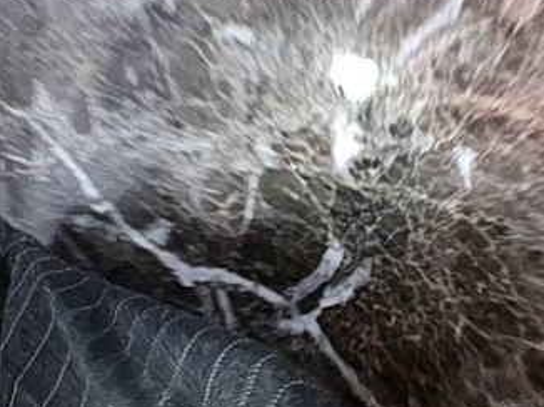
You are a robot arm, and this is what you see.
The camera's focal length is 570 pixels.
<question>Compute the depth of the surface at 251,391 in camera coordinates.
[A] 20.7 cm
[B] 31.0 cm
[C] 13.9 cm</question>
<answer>C</answer>
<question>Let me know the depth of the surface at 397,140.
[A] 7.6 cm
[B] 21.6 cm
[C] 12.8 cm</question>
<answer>C</answer>
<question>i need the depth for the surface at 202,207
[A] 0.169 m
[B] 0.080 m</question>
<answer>A</answer>
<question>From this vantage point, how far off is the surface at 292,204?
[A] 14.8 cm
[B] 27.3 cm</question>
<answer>A</answer>
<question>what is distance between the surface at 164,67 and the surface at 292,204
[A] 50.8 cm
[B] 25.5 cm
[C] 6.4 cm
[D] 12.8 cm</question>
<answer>C</answer>
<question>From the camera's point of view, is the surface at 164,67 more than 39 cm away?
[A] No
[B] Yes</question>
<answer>A</answer>
